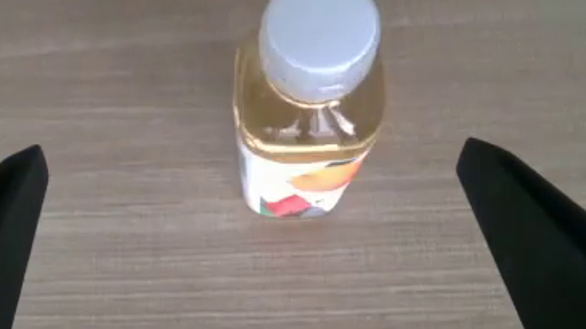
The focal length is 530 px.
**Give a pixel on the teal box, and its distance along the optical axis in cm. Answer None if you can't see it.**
None

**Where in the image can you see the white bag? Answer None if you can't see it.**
None

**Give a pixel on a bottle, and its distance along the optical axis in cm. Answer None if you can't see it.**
(313, 109), 20cm

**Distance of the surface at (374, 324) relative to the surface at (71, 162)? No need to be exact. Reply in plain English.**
Around 23cm, point to point.

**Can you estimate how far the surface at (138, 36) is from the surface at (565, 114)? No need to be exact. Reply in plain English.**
My estimate is 31cm.

